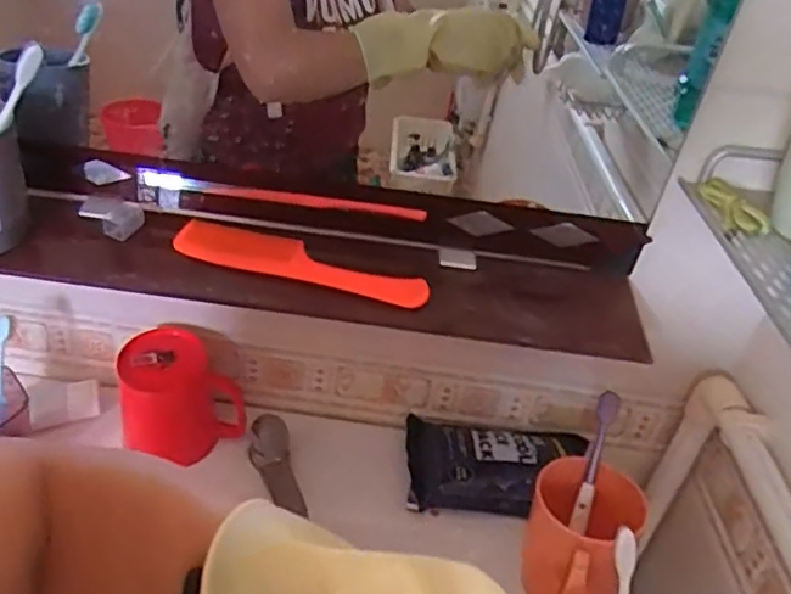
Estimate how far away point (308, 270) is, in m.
0.586
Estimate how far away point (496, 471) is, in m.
0.668
